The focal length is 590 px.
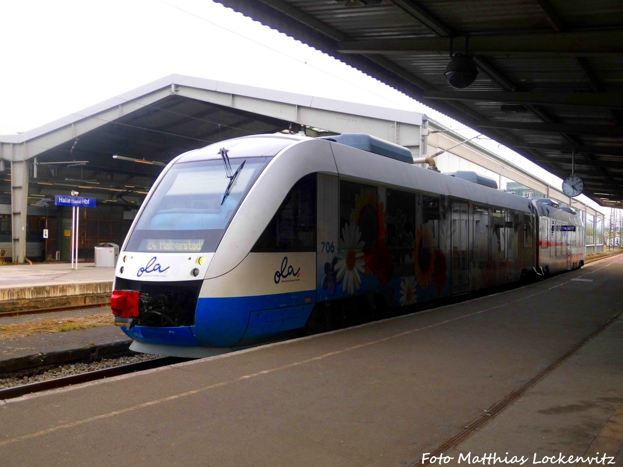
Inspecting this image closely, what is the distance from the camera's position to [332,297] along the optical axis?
29.8 feet

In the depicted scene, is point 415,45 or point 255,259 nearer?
point 255,259

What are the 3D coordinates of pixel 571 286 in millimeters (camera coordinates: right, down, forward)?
(8561, 1736, 19422)

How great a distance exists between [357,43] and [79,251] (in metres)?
26.5

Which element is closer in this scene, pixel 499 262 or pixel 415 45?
pixel 415 45

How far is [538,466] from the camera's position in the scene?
393 cm

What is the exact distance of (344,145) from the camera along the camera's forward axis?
962 centimetres

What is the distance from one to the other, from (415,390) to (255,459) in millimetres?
2299

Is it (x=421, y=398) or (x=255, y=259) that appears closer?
(x=421, y=398)

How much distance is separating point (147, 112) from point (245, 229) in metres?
21.2

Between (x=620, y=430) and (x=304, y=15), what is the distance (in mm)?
7885

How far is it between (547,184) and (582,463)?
165 feet

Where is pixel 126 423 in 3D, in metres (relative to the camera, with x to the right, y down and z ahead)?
(-1.43, 1.47, 4.58)

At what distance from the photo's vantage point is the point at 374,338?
8.41 m

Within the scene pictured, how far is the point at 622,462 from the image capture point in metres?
3.94

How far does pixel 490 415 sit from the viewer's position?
507cm

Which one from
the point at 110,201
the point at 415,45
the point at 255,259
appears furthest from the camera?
the point at 110,201

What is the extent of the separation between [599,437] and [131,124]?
2786 centimetres

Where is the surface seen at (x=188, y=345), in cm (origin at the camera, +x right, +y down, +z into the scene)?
(-160, 146, 765)

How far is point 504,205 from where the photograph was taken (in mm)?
18250

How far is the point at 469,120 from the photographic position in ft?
53.2

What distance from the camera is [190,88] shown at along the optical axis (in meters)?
24.1

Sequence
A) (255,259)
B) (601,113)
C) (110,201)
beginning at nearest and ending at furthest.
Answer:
(255,259), (601,113), (110,201)
